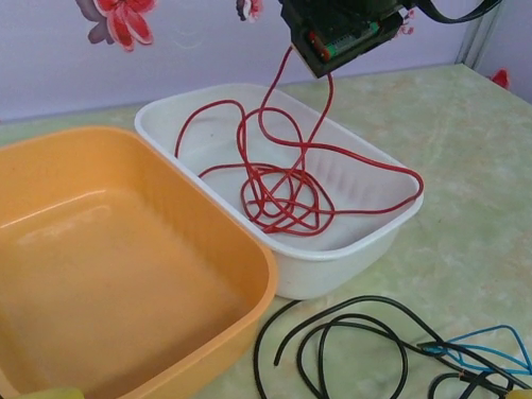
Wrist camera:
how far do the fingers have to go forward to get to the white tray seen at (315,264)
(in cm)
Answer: The axial distance from the jaws to the white tray is 17.2 cm.
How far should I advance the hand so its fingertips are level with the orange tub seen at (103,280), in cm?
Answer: The axial distance from the jaws to the orange tub is 19.5 cm.
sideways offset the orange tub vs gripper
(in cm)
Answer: The left/right gap between the gripper fingers and the orange tub measures 14.6 cm left.
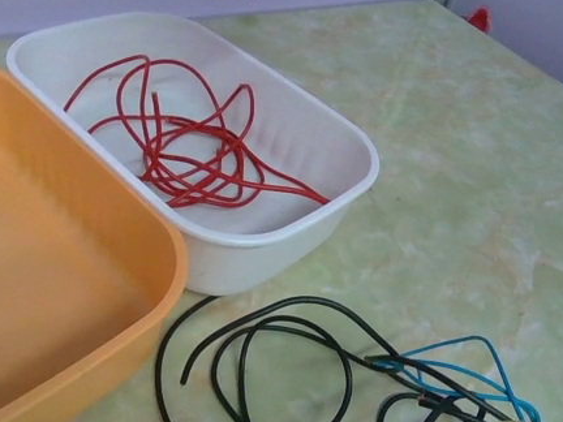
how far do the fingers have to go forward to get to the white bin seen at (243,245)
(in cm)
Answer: The axial distance from the jaws to the white bin is 15.7 cm.
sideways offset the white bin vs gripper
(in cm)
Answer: The left/right gap between the gripper fingers and the white bin measures 0.6 cm right.
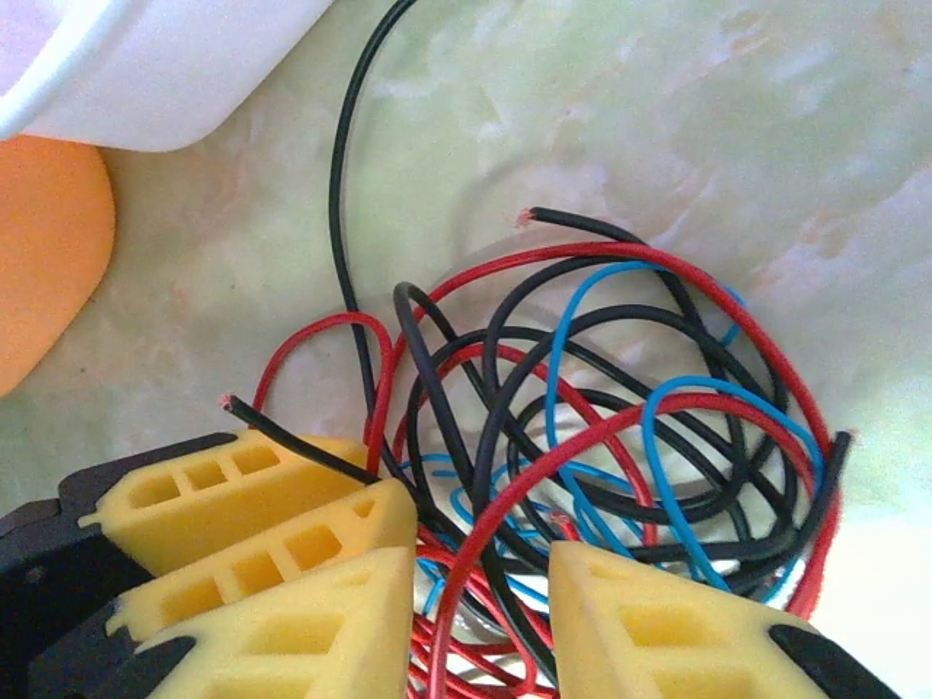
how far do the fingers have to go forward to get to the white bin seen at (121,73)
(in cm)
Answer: The axial distance from the jaws to the white bin is 7.5 cm.
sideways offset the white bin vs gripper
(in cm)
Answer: The left/right gap between the gripper fingers and the white bin measures 8.2 cm left.
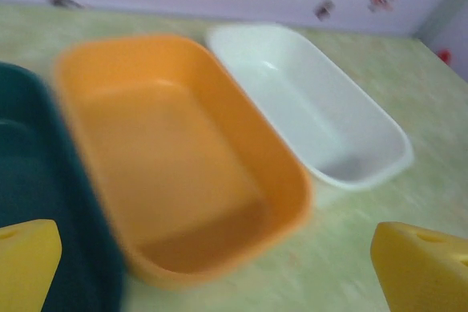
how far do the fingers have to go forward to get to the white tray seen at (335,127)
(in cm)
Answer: The axial distance from the jaws to the white tray is 28.8 cm.
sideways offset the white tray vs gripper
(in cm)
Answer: The left/right gap between the gripper fingers and the white tray measures 15.5 cm right.
